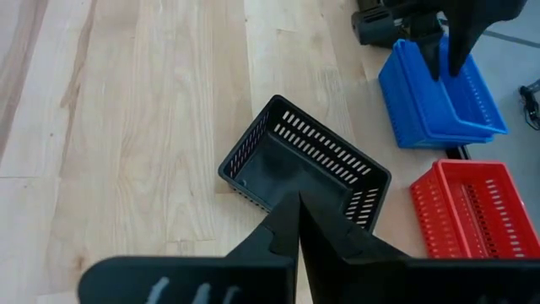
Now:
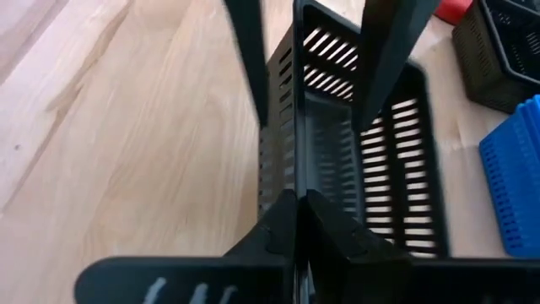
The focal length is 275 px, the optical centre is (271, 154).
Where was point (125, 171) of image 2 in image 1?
[130, 138]
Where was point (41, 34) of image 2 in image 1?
[33, 50]
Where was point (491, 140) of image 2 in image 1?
[385, 72]
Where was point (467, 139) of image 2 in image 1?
[371, 75]
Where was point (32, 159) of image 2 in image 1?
[64, 141]
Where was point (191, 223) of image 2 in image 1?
[184, 163]
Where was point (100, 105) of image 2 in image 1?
[97, 96]
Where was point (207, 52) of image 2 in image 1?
[165, 42]
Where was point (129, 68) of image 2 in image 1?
[109, 65]
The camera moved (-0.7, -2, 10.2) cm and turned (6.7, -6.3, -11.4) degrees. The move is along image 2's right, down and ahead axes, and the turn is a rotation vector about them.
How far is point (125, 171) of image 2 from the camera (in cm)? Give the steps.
In image 1: (130, 138)
Lens distortion: small
With the camera's turn undone = (130, 138) rotated by (-6.7, 6.3, 11.4) degrees = (169, 147)
Parallax in x = 169 - 125 = 44 px
Pixels from centre = 169 - 271 = -102 px
Depth = (focal length × move right - pixels from centre × move ahead) / parallax = (275 × (-0.7) - (-102) × 10.2) / 44 = (-192.5 - (-1040.4)) / 44 = 847.9 / 44 = 19.3 cm
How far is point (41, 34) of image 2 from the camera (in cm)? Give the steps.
In image 1: (33, 50)
Lens distortion: small
With the camera's turn undone = (33, 50) rotated by (-6.7, 6.3, 11.4) degrees = (108, 55)
Parallax in x = 108 - 41 = 67 px
Pixels from centre = 108 - 271 = -163 px
Depth = (focal length × move right - pixels from centre × move ahead) / parallax = (275 × (-0.7) - (-163) × 10.2) / 67 = (-192.5 - (-1662.6)) / 67 = 1470.1 / 67 = 21.9 cm
